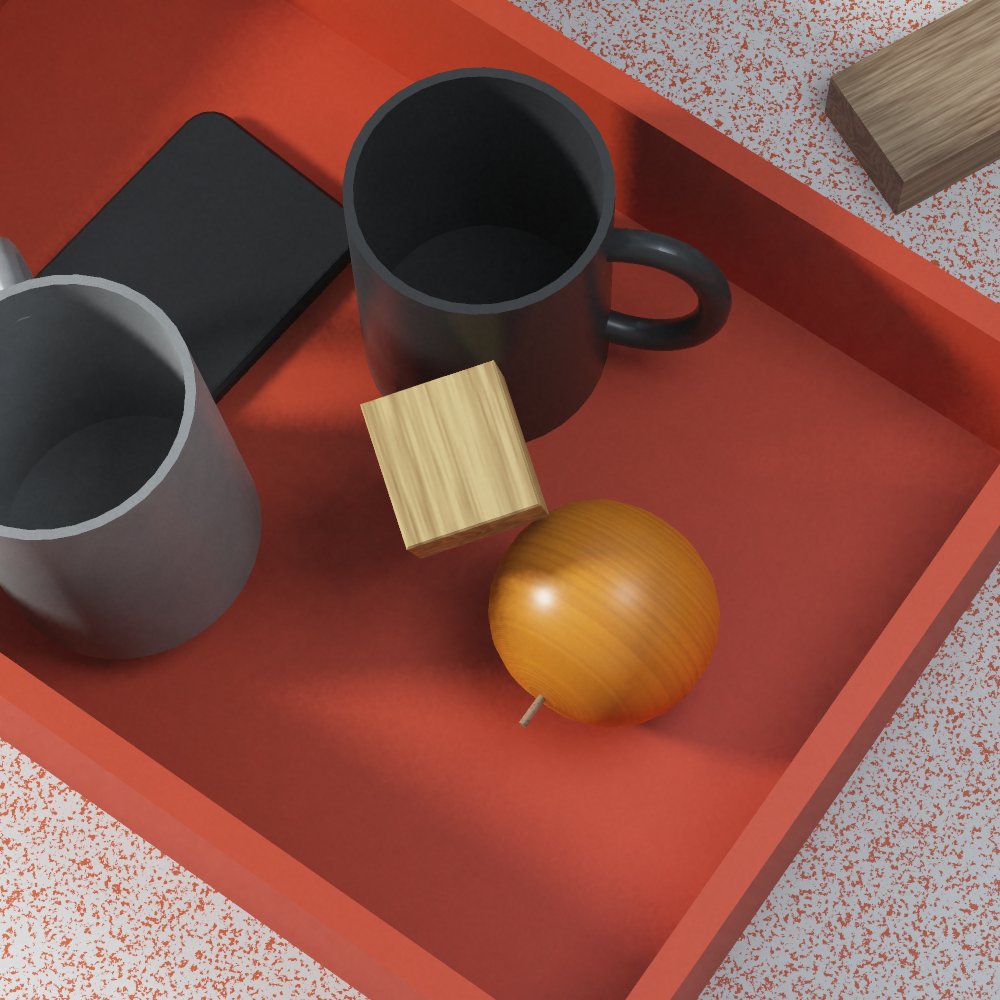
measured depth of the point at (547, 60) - 95.4 centimeters.
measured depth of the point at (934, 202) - 101.9 centimeters.
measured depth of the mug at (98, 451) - 97.5 centimeters.
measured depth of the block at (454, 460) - 88.7 centimeters.
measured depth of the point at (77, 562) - 88.3 centimeters.
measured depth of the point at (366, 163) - 92.0 centimeters.
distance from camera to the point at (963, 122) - 100.1 centimeters.
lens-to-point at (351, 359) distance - 100.0 centimeters.
